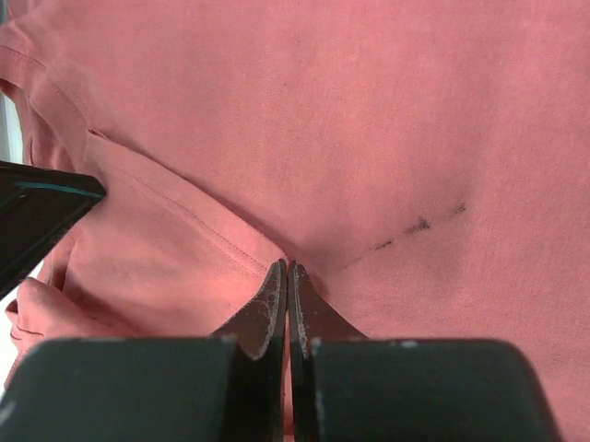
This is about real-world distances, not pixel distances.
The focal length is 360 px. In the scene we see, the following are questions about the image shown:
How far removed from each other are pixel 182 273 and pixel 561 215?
16.3 centimetres

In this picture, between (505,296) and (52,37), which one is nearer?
(505,296)

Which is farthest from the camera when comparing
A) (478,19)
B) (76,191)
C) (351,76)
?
(76,191)

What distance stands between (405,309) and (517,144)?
2.81 inches

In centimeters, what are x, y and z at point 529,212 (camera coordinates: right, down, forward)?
(7.8, -0.3, 11.7)

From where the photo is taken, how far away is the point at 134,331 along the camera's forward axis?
8.12 inches

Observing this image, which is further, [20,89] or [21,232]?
[20,89]

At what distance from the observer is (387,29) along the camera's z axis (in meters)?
0.127

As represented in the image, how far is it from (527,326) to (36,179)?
212mm

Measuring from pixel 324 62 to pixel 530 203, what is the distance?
0.089 m

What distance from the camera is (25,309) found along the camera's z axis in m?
0.219

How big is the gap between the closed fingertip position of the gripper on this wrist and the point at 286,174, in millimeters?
41

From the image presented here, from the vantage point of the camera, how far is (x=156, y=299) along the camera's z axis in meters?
0.198

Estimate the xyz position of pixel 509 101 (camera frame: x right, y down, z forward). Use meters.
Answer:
(0.069, -0.039, 0.114)

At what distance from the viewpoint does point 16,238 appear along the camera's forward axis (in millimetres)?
152

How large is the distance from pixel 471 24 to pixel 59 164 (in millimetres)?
225

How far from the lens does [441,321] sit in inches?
5.36

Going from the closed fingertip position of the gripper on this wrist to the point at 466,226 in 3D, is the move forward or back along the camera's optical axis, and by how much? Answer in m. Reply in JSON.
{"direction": "back", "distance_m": 0.023}

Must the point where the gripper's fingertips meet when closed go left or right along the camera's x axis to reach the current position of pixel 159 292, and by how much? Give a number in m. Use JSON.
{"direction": "left", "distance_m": 0.071}

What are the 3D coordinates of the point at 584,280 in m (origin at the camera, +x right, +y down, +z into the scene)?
(0.093, 0.019, 0.113)

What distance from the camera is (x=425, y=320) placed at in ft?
0.454

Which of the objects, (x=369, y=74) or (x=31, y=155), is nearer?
(x=369, y=74)

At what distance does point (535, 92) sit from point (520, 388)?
112 millimetres

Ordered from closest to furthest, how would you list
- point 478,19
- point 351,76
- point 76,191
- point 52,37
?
1. point 478,19
2. point 351,76
3. point 76,191
4. point 52,37

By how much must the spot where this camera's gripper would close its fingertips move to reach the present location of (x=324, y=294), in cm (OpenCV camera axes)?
(1.5, 1.1, 0.7)

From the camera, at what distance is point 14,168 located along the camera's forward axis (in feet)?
0.512

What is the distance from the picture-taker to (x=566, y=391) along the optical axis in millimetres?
121
